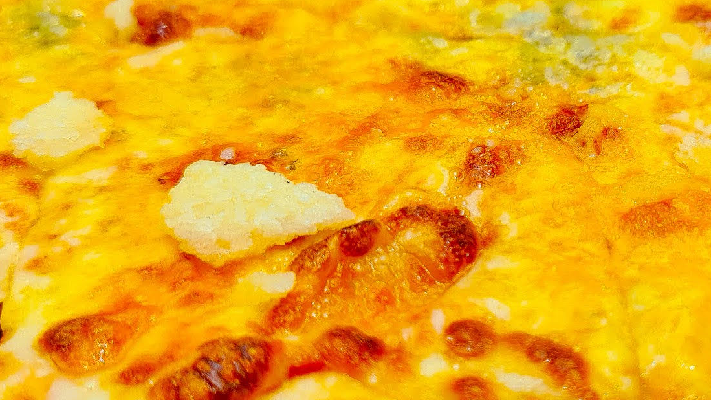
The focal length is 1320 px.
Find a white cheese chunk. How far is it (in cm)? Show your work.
Location: (244, 210)
Opposite edges: (164, 211), (355, 216)
Size in the image = √((355 − 164)² + (216 − 211)²) = 191 px
Physical size ≈ 3.2 cm
Depth = focal length × physical size ÷ size in the image = 1320 × 3.2 ÷ 191 = 22.1 cm
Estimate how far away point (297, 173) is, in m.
0.235
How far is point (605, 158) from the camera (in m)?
0.241
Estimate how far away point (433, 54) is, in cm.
26.7
